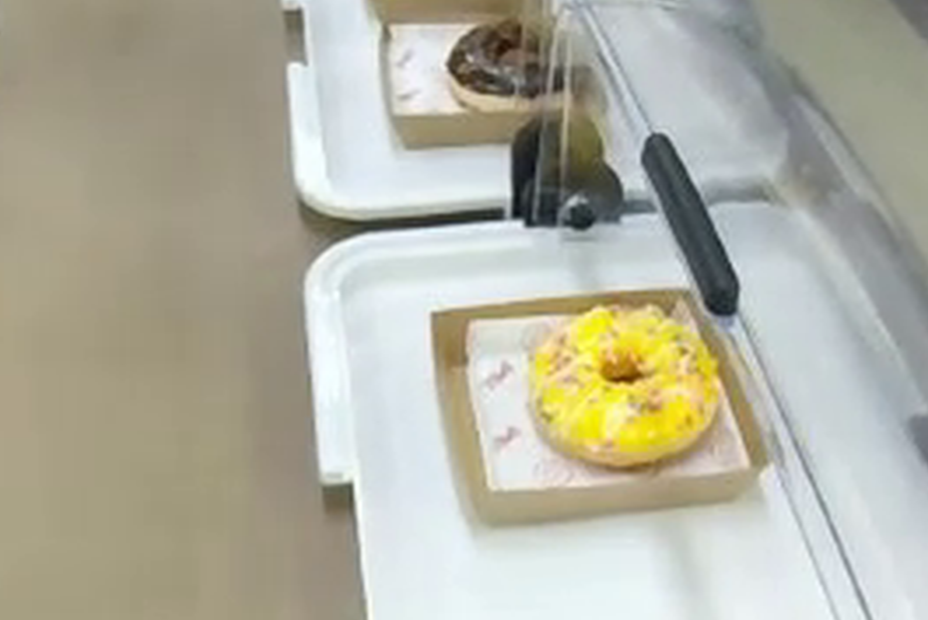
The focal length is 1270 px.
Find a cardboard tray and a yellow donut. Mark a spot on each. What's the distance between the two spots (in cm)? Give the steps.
Cardboard tray: at (688, 481), depth ≈ 57.5 cm
Yellow donut: at (628, 394), depth ≈ 59.9 cm
Offset across the image ≈ 4.7 cm
Depth offset = 59.9 - 57.5 = 2.4 cm
Total distance = √(offset across the image² + depth offset²) = √(4.7² + 2.4²) = 5.3 cm
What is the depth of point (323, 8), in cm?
94.7
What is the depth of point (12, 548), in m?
0.606
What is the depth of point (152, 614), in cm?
57.2
